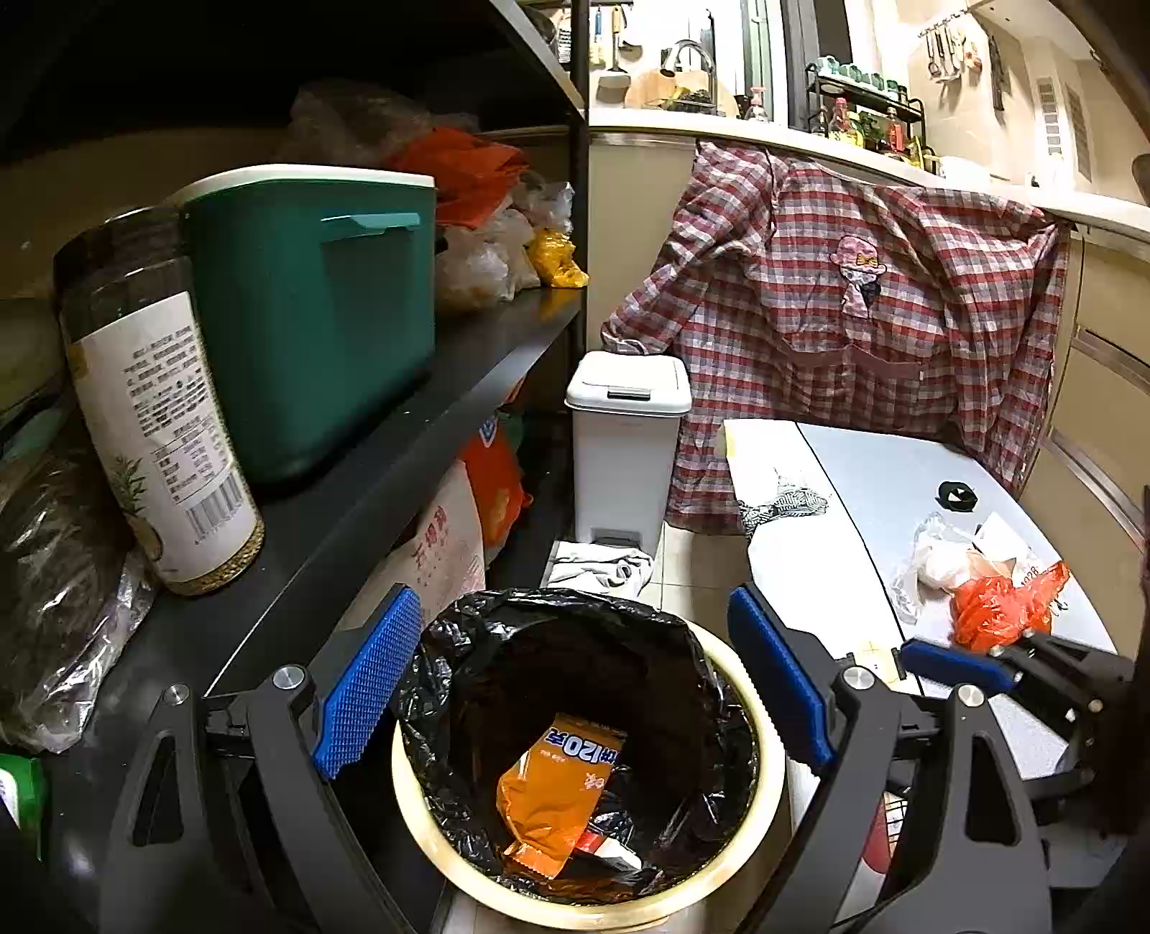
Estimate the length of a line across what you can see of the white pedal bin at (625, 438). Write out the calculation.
Real span ≈ 16.7 cm
Edge pixels: (573, 437), (674, 460)
Apparent span = √((674 − 573)² + (460 − 437)²) = 104 px
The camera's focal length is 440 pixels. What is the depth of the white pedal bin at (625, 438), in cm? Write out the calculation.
Depth = focal length × real span ÷ apparent span = 440 × 16.7 ÷ 104 = 70.7 cm
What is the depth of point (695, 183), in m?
0.66
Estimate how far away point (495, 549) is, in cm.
65.0
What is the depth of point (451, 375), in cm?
35.3
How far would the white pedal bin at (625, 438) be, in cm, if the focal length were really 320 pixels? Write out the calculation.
Depth = focal length × real span ÷ apparent span = 320 × 16.7 ÷ 104 = 51.4 cm
